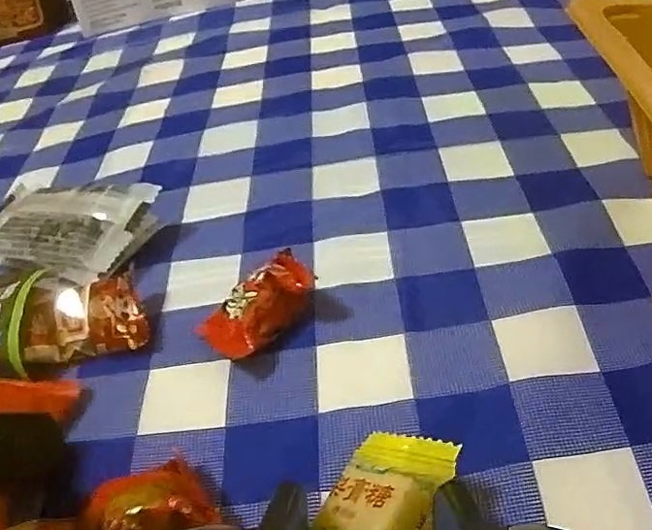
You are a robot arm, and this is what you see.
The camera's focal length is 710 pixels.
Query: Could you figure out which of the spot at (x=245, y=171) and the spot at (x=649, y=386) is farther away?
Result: spot at (x=245, y=171)
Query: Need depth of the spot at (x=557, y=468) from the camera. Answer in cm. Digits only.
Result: 17.4
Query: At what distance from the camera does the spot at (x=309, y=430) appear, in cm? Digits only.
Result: 19.9
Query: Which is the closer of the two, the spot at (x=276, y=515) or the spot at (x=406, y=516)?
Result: spot at (x=276, y=515)
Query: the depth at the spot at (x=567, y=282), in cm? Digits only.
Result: 22.9
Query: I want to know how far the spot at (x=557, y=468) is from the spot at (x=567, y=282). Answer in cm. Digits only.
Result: 7.4
